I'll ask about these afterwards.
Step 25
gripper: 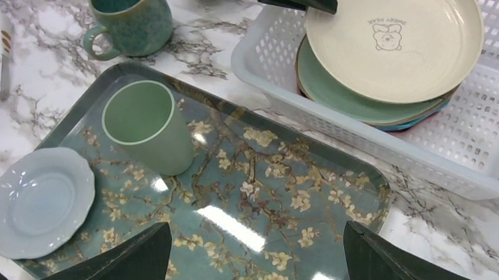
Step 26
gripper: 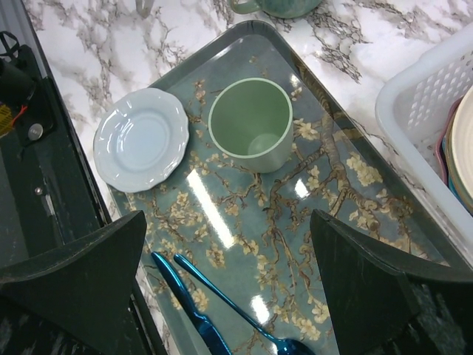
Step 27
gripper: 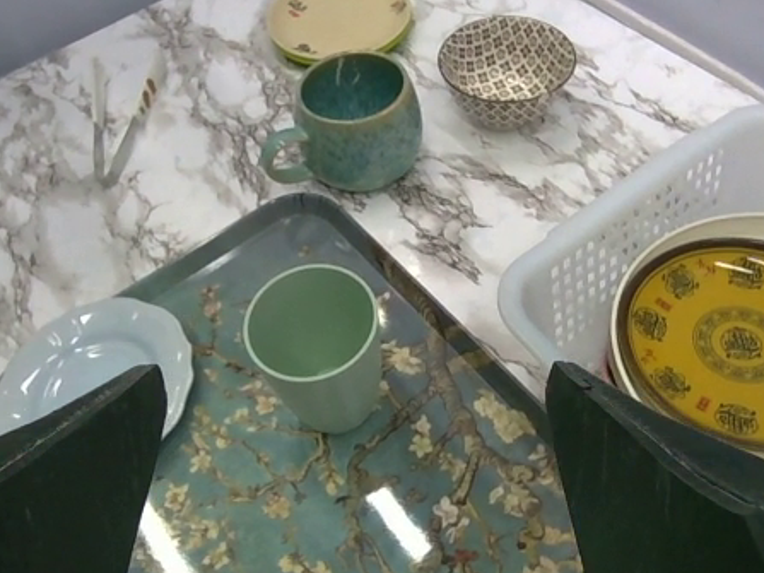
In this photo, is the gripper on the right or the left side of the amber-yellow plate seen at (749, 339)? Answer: Left.
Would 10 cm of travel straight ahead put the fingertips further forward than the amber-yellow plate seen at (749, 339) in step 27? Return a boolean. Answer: False
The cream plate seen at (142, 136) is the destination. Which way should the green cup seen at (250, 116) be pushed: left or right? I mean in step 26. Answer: Left.
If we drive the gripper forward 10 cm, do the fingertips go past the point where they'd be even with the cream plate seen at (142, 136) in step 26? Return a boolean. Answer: False
